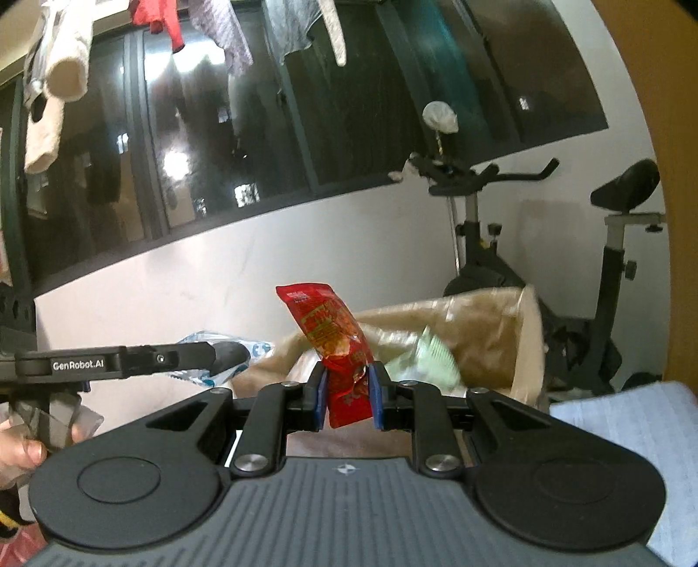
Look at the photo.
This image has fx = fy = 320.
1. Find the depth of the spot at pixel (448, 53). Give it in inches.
53.1 inches
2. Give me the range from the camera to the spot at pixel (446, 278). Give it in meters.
1.525 meters
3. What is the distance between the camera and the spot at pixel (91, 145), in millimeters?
1016 millimeters
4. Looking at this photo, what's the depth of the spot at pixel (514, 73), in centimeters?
101.7 centimeters
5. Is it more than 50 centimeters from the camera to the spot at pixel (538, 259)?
Yes
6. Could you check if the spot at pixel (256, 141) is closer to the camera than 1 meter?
No
